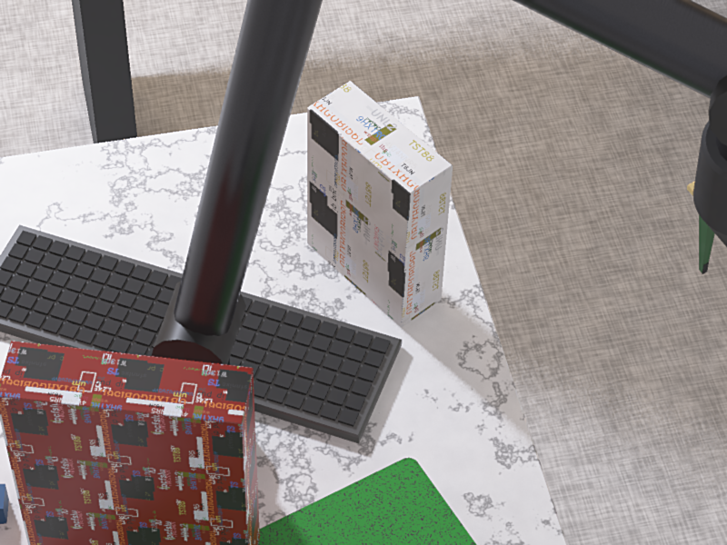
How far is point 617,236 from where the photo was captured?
10.125 ft

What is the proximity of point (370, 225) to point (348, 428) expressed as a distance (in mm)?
204

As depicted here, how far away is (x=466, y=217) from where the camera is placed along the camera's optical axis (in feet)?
10.19

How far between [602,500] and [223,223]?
4.427 feet

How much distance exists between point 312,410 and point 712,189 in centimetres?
64.2

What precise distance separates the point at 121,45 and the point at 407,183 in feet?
3.48

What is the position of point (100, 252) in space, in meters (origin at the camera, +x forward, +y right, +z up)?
(2.018, -0.278, 0.022)

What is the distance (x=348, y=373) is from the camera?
1.92 metres

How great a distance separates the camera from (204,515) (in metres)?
1.69

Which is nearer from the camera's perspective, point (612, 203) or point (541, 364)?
point (541, 364)

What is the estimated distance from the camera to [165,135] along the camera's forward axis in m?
2.14

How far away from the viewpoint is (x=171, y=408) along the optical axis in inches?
61.99

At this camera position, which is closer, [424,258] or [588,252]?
[424,258]

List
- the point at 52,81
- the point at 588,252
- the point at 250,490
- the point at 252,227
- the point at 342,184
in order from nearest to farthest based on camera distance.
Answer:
the point at 252,227 → the point at 250,490 → the point at 342,184 → the point at 588,252 → the point at 52,81

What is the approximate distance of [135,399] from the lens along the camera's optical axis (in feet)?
5.18

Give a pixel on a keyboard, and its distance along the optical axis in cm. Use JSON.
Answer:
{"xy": [130, 310], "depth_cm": 197.1}

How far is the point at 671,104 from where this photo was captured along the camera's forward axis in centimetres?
327.4

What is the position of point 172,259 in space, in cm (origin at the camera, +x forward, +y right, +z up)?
(203.2, -20.4, 1.4)
